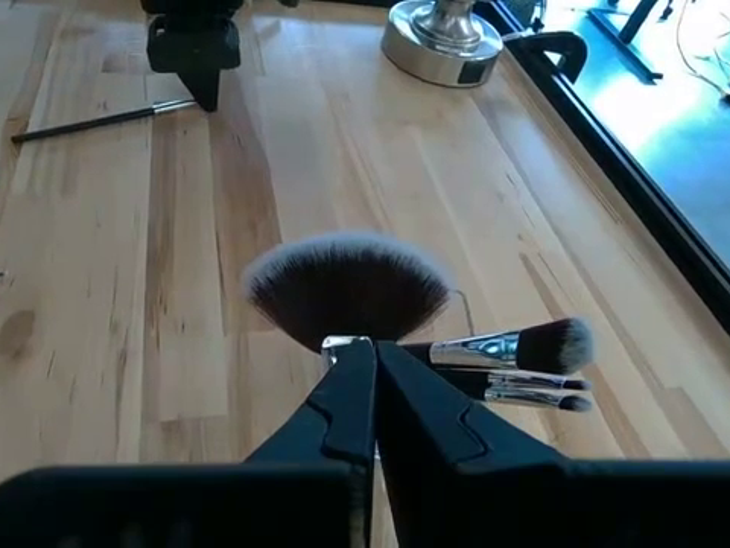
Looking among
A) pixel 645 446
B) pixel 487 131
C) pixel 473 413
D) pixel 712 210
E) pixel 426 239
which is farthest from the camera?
pixel 712 210

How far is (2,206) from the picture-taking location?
0.301 meters

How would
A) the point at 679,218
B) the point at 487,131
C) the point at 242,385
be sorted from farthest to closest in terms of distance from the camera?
the point at 487,131 > the point at 679,218 > the point at 242,385

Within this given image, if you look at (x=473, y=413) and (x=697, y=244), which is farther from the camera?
(x=697, y=244)

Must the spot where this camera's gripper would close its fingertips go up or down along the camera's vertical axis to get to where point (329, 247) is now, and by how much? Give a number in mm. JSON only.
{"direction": "up", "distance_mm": 28}

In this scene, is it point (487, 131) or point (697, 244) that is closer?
point (697, 244)

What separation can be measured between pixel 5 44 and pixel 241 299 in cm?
33.4

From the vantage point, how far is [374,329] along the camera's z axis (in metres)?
0.181

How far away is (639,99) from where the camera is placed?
268.4cm

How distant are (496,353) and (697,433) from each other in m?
0.209

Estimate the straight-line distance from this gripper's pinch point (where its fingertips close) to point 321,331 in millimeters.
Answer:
71

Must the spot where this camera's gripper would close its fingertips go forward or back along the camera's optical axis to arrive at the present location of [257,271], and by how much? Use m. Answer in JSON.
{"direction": "forward", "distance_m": 0.059}

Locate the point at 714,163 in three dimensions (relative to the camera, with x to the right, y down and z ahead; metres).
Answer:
(1.634, -0.518, 2.411)

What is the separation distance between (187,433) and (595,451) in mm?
228

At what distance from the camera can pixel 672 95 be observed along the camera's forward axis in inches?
110.84

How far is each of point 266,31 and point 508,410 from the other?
44.6 centimetres

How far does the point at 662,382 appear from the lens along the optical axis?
337 mm

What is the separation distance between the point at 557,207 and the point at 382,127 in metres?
0.168

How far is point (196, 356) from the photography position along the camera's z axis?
0.884 ft

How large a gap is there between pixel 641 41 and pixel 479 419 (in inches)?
150.43

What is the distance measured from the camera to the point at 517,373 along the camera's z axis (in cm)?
18.7

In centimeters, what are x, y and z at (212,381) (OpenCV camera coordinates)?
(-8.3, 5.8, 26.3)

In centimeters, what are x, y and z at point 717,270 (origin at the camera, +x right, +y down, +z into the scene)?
(27.3, -0.3, 39.9)

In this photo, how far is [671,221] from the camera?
0.428 metres

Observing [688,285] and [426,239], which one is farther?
[688,285]

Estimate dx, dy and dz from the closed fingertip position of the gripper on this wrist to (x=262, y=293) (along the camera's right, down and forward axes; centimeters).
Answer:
(-3.8, -1.2, 5.7)

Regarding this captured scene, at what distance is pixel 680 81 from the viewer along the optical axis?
295.7 cm
